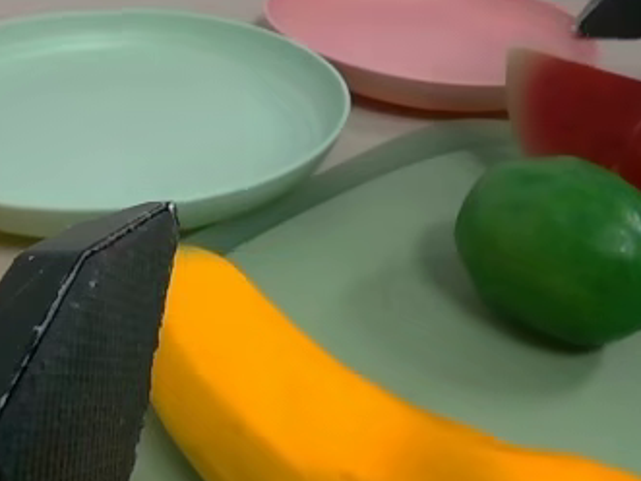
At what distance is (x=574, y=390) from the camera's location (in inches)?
8.65

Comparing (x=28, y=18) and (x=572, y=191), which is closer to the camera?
(x=572, y=191)

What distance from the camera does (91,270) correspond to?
3.02 inches

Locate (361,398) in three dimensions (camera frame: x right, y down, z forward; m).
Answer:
(0.009, 0.035, 0.175)

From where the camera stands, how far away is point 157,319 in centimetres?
9.6

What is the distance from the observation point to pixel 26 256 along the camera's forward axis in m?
0.08

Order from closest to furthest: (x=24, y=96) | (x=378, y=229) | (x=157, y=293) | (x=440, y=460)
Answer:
(x=157, y=293) → (x=440, y=460) → (x=378, y=229) → (x=24, y=96)

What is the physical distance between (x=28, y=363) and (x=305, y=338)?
0.13 metres

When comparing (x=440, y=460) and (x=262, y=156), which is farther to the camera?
(x=262, y=156)

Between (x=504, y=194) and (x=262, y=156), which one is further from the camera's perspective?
(x=262, y=156)

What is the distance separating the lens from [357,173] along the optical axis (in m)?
0.32

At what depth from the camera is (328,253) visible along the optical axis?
273mm

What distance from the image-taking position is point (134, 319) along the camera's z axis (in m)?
0.09

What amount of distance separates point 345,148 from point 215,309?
160 millimetres

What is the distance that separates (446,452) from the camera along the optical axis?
0.528 feet

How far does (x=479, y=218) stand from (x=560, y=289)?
1.32 inches

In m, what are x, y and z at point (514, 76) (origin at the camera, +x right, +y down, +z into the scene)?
(0.078, -0.066, 0.300)

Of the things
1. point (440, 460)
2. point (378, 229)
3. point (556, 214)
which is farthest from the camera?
point (378, 229)

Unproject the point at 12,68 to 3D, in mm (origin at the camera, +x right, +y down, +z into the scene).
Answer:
(-152, -85, 380)

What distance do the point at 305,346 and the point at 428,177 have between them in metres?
0.15

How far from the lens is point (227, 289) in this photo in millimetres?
206

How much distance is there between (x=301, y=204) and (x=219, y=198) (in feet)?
0.13

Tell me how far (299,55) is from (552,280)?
20.2cm
